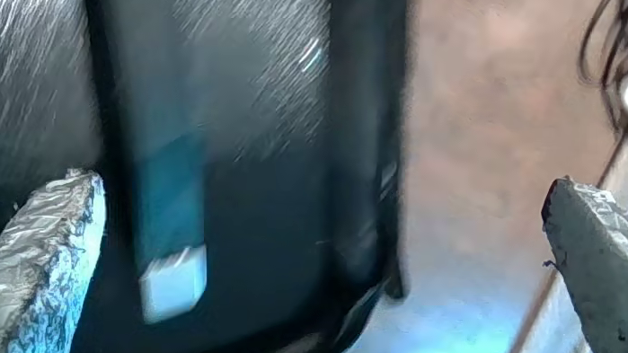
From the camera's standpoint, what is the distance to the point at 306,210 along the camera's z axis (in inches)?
10.75

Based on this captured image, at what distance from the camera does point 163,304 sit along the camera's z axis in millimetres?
229

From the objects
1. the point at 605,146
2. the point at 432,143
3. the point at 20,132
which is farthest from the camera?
the point at 605,146

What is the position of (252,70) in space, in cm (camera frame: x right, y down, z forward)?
(-2.5, -4.3, 23.6)

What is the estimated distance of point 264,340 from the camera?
0.268m

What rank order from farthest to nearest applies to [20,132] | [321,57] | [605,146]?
1. [605,146]
2. [321,57]
3. [20,132]

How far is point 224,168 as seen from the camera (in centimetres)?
23.8

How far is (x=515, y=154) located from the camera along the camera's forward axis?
585mm

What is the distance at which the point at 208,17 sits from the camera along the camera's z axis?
0.217m

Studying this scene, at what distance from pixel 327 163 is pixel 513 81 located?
0.338m

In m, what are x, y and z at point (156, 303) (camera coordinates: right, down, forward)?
(-0.064, 0.051, 0.228)

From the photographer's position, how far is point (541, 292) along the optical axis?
689mm

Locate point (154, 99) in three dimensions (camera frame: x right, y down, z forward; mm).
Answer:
(-56, -27, 202)

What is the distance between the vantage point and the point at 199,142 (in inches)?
8.89

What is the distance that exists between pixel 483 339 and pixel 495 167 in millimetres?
207

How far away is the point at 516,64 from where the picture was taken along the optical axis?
546mm

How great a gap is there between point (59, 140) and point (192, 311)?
0.094 meters

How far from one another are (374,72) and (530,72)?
346 mm

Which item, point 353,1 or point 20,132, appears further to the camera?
point 353,1

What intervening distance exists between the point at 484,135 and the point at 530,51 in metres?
0.087

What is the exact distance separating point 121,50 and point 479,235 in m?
0.468

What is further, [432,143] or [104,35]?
[432,143]

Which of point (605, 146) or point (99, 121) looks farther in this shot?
point (605, 146)
